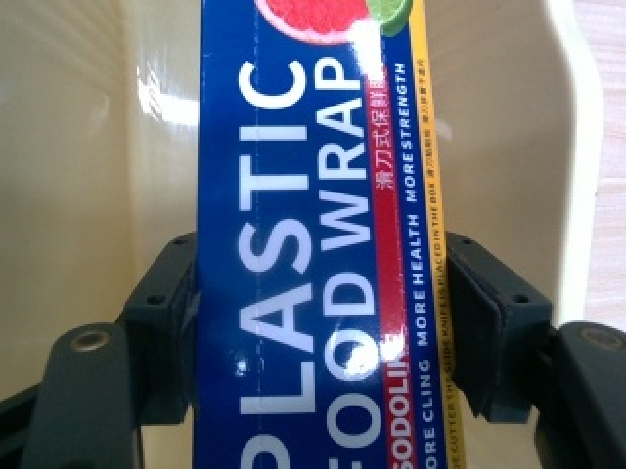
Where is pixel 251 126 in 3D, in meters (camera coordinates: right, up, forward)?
(-0.013, 0.023, 0.090)

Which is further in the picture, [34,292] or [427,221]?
[34,292]

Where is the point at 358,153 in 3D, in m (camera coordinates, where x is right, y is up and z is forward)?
(0.010, 0.017, 0.092)

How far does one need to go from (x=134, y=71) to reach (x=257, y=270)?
0.191 metres

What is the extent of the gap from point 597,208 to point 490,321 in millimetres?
296

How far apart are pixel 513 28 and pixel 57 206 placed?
15.9cm

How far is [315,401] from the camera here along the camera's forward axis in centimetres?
8.2

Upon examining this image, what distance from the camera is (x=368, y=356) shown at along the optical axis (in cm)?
8.5

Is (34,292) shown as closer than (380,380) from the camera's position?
No

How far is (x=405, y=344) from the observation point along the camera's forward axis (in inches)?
3.39

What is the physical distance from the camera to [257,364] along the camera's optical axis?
0.267 feet

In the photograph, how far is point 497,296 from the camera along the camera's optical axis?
7.6cm

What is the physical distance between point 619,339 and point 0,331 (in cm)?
12.9

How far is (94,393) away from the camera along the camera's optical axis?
2.10 inches

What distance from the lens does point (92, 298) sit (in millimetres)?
169

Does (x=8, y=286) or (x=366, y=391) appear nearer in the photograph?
(x=366, y=391)

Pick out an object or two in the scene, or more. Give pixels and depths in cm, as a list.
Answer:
- box [317, 255]: 8.7 cm

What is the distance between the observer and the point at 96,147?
7.00 inches
